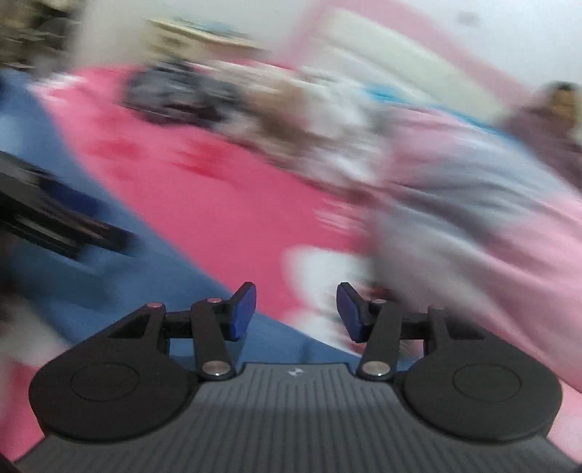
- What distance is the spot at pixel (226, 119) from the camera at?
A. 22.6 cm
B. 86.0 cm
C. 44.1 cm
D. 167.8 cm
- C
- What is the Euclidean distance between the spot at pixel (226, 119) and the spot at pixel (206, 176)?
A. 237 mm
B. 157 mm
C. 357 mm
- B
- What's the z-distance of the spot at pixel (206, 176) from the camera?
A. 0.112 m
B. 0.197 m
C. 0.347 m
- C
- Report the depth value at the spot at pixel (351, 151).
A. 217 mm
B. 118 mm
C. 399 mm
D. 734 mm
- C
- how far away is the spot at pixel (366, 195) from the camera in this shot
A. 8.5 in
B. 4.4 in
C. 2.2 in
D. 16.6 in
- D
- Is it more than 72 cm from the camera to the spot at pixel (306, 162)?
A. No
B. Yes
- A
